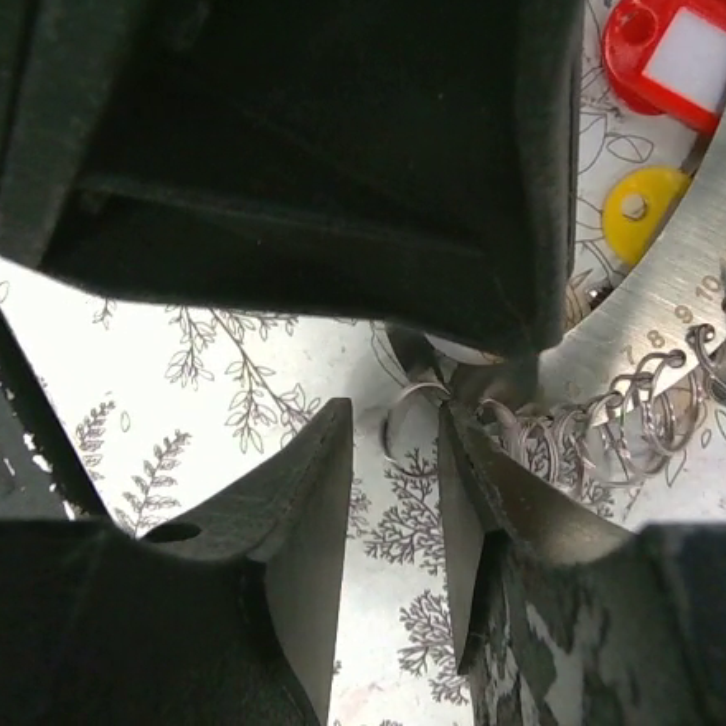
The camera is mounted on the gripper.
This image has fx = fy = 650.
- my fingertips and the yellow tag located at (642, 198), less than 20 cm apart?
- Yes.
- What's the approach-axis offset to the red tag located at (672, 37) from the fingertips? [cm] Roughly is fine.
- Along the tool axis, the red tag located at (672, 37) sits beyond the tool tip by 5 cm.
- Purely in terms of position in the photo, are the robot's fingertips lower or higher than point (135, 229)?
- In the photo, the robot's fingertips appear lower than point (135, 229).
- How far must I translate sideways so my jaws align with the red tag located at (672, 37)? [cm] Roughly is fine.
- The horizontal offset in the image from the tool tip to the red tag located at (672, 37) is 6 cm right.
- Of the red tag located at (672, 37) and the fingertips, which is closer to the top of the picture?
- The red tag located at (672, 37) is nearer the top of the picture than the fingertips.
